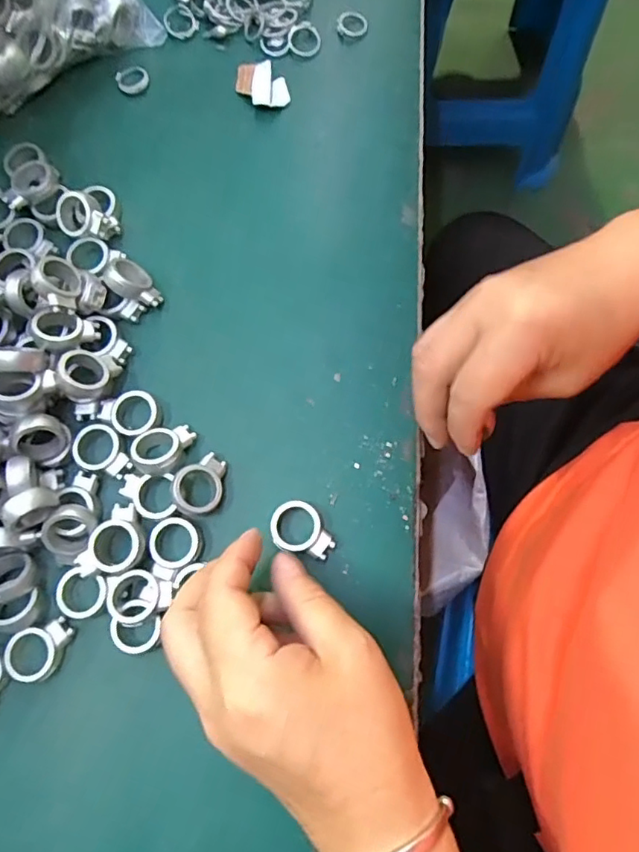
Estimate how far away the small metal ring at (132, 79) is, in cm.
36.5
